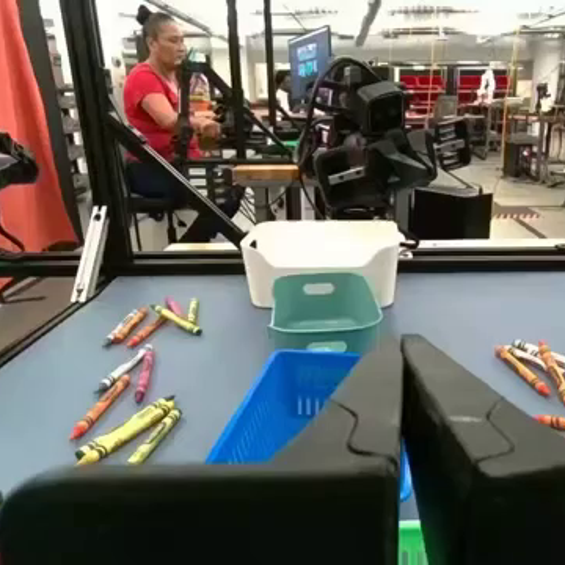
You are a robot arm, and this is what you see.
> Where does the blue tray seen at [303, 375] sit relative to the end effector, in its frame, along all three axes?
A. 0.046 m right; 0.154 m up; 0.254 m forward
B. 0.046 m left; 0.154 m down; 0.254 m forward
C. 0.046 m left; 0.154 m up; 0.254 m forward
D. 0.046 m right; 0.154 m down; 0.254 m forward
B
> Horizontally speaking, is the orange crayon seen at [501, 350] right of the tool tip?
A. No
B. Yes
B
> Along the approach direction, how far must the gripper still advance to reach the orange crayon seen at [501, 350]?
A. 0.352 m
B. 0.161 m
A
